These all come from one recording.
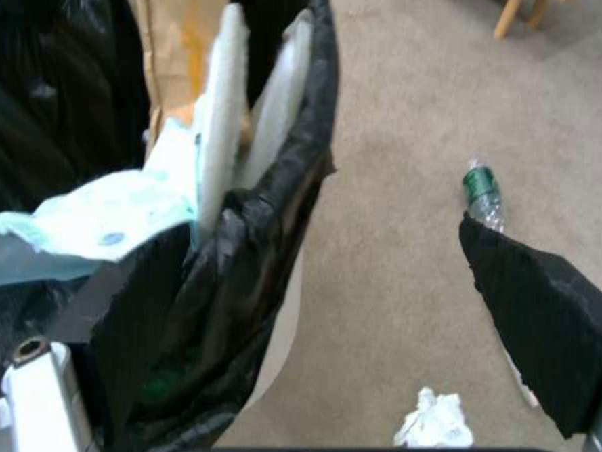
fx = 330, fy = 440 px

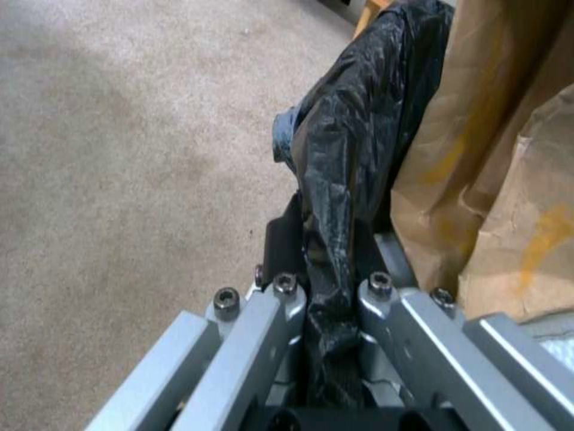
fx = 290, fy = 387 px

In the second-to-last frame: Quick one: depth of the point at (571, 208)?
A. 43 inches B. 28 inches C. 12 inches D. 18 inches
B. 28 inches
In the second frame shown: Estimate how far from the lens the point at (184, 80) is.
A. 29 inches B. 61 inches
A. 29 inches
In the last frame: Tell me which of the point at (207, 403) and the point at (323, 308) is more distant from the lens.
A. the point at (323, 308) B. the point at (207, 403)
A. the point at (323, 308)
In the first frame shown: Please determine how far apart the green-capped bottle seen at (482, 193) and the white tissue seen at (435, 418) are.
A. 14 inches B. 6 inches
A. 14 inches
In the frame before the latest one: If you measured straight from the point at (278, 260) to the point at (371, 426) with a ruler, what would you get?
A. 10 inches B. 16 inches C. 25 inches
B. 16 inches
